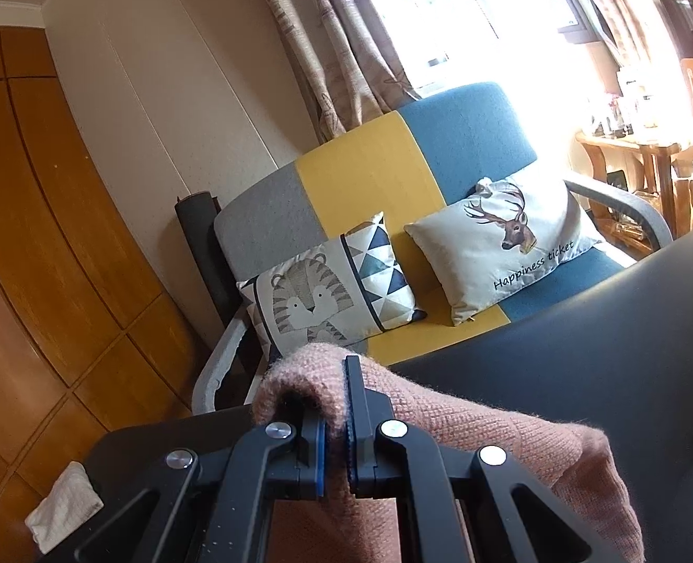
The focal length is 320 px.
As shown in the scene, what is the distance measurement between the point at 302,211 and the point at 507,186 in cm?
62.2

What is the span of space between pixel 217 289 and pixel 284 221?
0.393 m

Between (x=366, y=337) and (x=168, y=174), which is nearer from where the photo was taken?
(x=366, y=337)

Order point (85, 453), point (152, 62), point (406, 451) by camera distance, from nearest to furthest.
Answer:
point (406, 451), point (85, 453), point (152, 62)

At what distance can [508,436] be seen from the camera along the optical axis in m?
0.104

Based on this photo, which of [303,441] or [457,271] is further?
[457,271]

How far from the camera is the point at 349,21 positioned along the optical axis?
2.595ft

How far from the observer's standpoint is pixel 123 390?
0.962 m

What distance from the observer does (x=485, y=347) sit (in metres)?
0.429

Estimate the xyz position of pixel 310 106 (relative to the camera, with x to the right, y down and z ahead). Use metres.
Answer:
(-0.126, -0.640, 1.057)

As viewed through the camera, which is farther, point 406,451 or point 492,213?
point 492,213

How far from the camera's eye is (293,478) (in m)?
0.067

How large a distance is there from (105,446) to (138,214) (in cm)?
103.4

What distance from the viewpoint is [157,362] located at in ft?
3.891

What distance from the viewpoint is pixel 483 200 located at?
0.813 metres

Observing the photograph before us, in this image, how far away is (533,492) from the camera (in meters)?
0.053

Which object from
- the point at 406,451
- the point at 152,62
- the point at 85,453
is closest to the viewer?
the point at 406,451

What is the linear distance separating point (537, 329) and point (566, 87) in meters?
1.154

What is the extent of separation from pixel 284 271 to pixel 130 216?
3.021 feet

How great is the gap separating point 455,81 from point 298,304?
104.7cm

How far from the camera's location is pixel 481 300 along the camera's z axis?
76.8cm

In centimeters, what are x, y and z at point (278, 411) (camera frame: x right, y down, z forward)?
(-2.1, 4.1, 9.5)

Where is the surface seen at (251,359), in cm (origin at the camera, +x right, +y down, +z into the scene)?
(-35.4, 29.2, 114.4)
